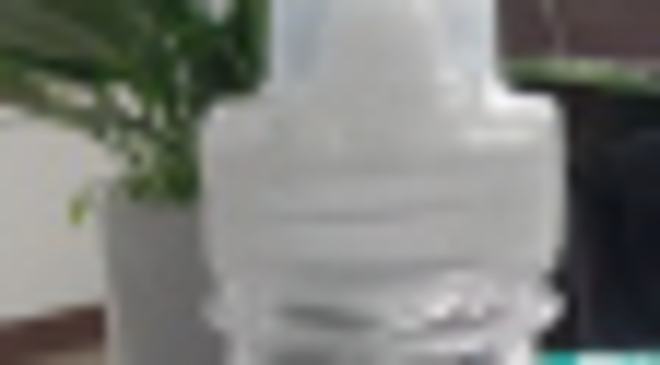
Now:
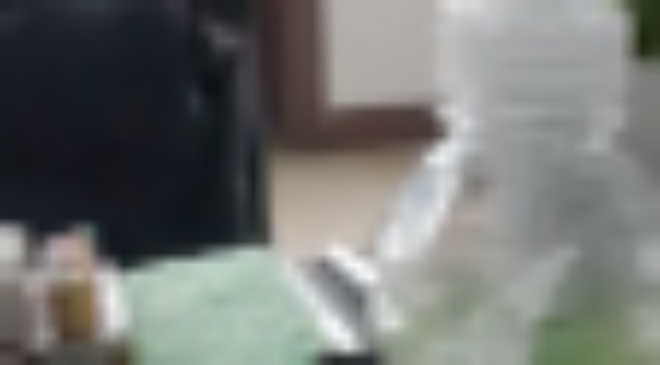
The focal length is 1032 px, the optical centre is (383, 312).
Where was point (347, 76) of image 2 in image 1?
out of view
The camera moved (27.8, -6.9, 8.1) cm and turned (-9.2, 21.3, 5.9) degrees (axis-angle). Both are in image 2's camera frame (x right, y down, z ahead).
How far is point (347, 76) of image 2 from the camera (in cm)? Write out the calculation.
In image 1: out of view, so can't triangulate
Depth ≈ 347.4 cm
